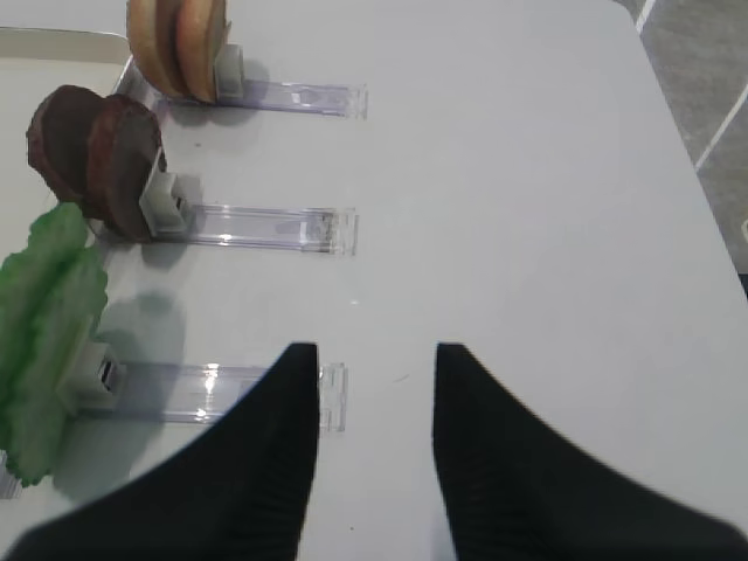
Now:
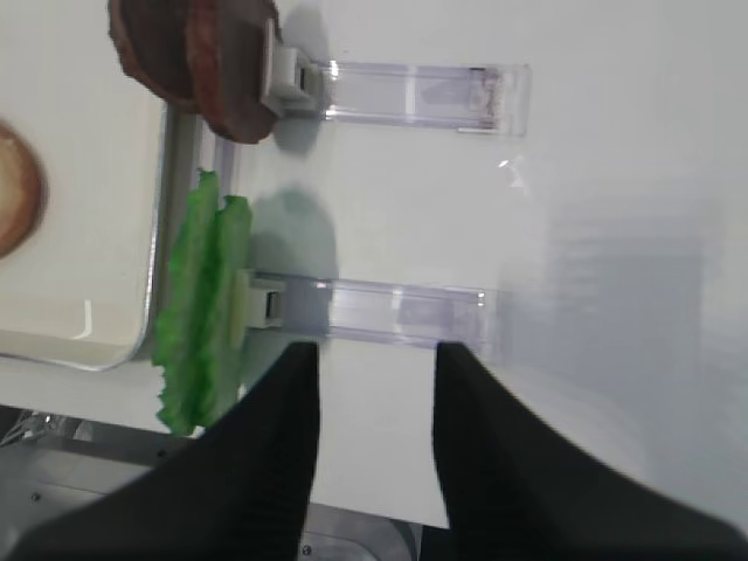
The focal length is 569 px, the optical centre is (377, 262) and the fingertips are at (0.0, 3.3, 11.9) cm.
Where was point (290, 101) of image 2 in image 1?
[163, 222]
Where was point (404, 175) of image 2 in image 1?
[256, 282]
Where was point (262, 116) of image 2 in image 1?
[137, 215]
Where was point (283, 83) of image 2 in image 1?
[160, 191]
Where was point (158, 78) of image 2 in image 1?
[56, 167]
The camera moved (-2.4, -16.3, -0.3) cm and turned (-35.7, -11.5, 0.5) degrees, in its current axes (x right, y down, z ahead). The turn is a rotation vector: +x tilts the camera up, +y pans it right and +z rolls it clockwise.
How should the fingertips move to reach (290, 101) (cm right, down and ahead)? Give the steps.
Same point in image 1: (163, 222)
Lens distortion: small
With the camera's turn undone = (163, 222) rotated by (35.7, 11.5, -0.5) degrees = (246, -192)
Parallax in y = -192 − 101 = -293 px
Pixels from centre = -192 − 262 = -454 px
Depth = (focal length × move down − pixels from centre × move ahead) / parallax = (569 × (-16.3) − (-454) × (-0.3)) / (-293) = (-9274.7 − 136.2) / (-293) = -9410.9 / (-293) = 32.1 cm
Right of the camera = (x − centre x) × depth / focal length = (290 − 377) × 32.1 / 569 = -4.9 cm
Down from the camera = (y − centre y) × depth / focal length = (101 − 262) × 32.1 / 569 = -9.1 cm
From the fingertips = (right, down, depth) − fingertips = (-4.9, -9.1, 32.1) − (0.0, 3.3, 11.9) = (-4.9, -12.4, 20.2) cm
Between the fingers? no
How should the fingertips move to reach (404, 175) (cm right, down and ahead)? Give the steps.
Same point in image 1: (256, 282)
Lens distortion: small
With the camera's turn undone = (256, 282) rotated by (35.7, 11.5, -0.5) degrees = (362, -113)
Parallax in y = -113 − 175 = -288 px
Pixels from centre = -113 − 262 = -375 px
Depth = (focal length × move down − pixels from centre × move ahead) / parallax = (569 × (-16.3) − (-375) × (-0.3)) / (-288) = (-9274.7 − 112.5) / (-288) = -9387.2 / (-288) = 32.6 cm
Right of the camera = (x − centre x) × depth / focal length = (404 − 377) × 32.6 / 569 = 1.5 cm
Down from the camera = (y − centre y) × depth / focal length = (175 − 262) × 32.6 / 569 = -5.0 cm
From the fingertips = (right, down, depth) − fingertips = (1.5, -5.0, 32.6) − (0.0, 3.3, 11.9) = (1.5, -8.3, 20.7) cm
Between the fingers? no
